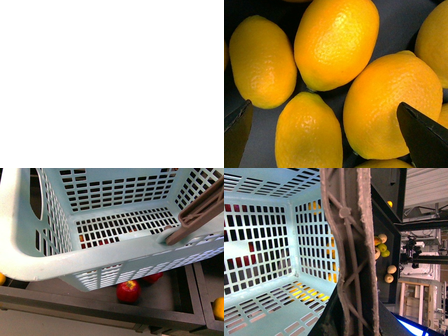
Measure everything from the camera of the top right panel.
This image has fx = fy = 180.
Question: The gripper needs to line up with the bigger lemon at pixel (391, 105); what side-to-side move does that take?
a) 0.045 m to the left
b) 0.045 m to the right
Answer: b

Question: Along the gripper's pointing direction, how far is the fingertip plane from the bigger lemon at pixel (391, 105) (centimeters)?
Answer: 1.1 cm

